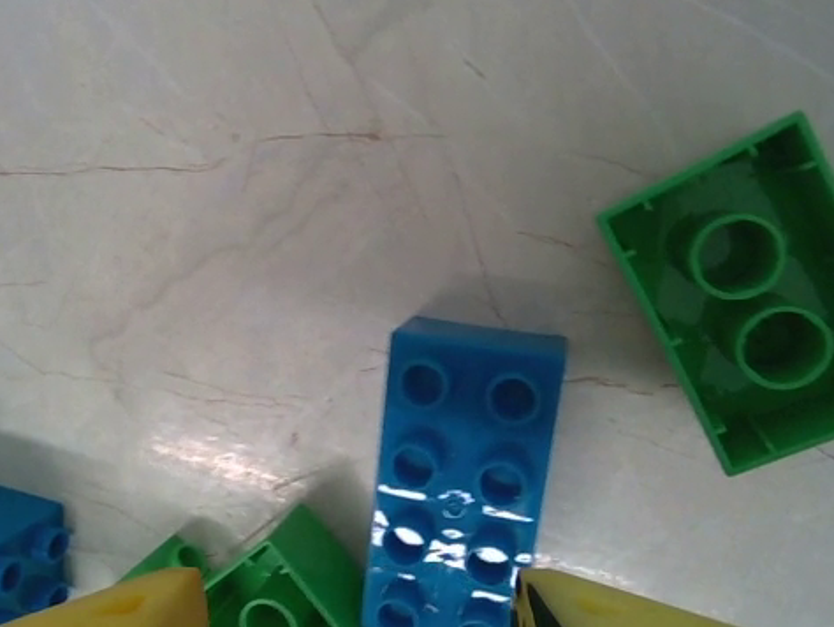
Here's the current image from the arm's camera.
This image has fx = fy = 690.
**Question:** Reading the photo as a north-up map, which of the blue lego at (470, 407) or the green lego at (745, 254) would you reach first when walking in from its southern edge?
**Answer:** The blue lego

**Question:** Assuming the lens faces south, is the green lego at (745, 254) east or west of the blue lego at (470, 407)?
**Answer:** West

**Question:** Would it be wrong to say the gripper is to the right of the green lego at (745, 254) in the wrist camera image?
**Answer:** Yes

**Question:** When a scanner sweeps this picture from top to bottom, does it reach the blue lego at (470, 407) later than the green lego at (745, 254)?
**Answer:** Yes

